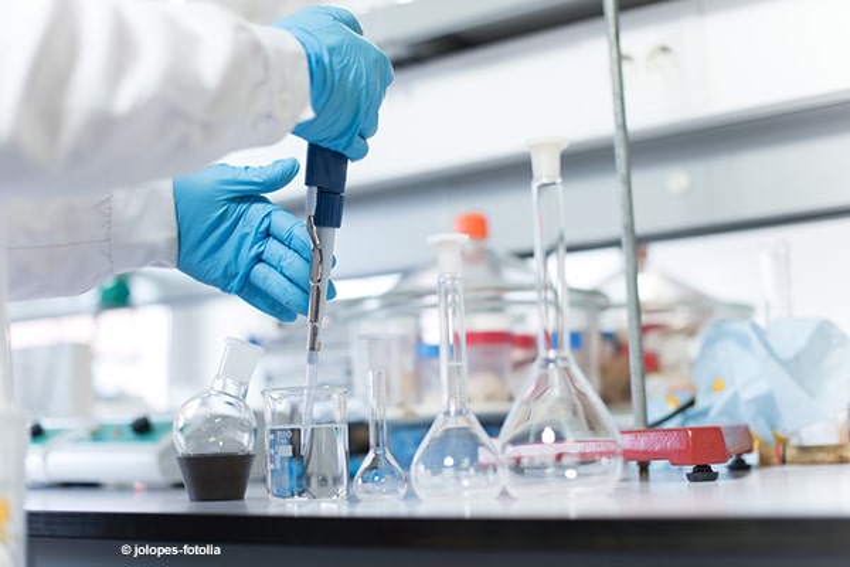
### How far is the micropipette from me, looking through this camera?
1.094 m

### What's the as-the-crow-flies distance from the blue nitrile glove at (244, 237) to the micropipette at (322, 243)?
0.137 m

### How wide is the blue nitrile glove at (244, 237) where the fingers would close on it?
0.118 m

